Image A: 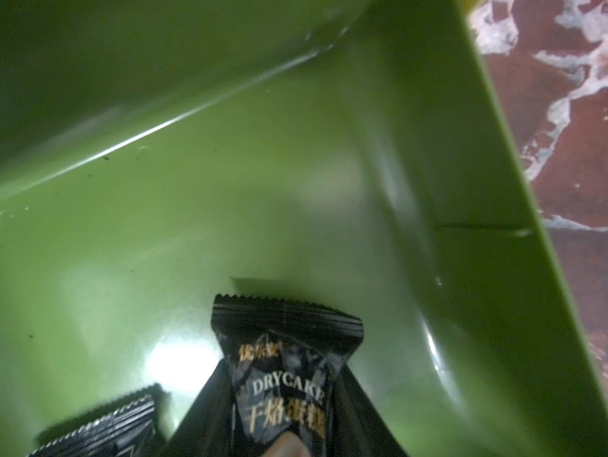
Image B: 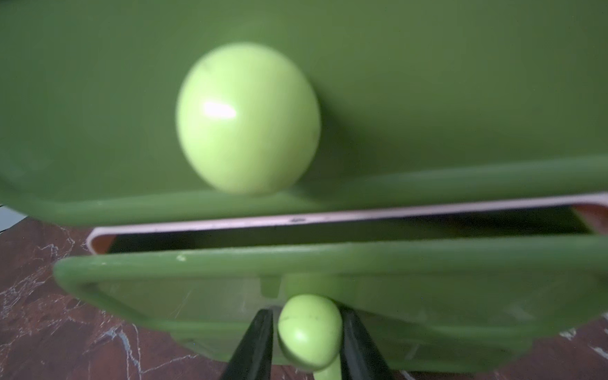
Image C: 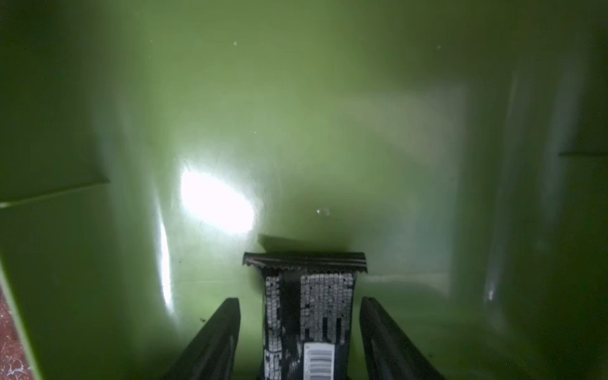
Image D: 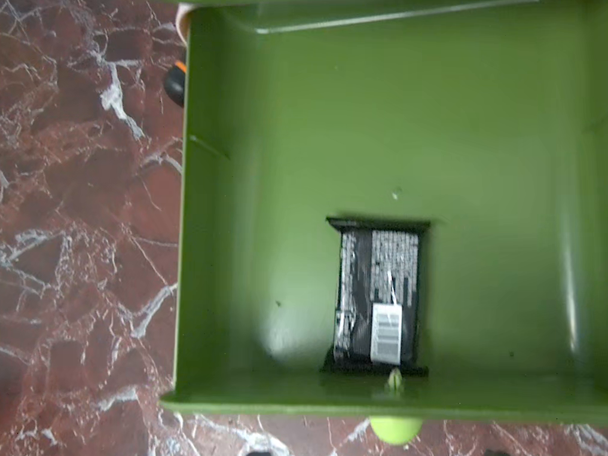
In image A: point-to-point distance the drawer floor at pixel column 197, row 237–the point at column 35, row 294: 7 centimetres.
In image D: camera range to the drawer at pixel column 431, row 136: 21 centimetres.
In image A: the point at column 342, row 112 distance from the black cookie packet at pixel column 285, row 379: 9 centimetres.
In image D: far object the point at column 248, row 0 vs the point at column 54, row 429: The point at column 54, row 429.
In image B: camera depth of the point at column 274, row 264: 7 centimetres.
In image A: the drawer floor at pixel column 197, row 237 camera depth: 10 centimetres.
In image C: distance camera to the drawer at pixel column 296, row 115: 9 centimetres.
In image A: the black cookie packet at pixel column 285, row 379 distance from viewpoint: 7 centimetres.
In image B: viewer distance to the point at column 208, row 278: 8 centimetres.
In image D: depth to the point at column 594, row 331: 17 centimetres.
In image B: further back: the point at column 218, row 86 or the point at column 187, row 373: The point at column 187, row 373.
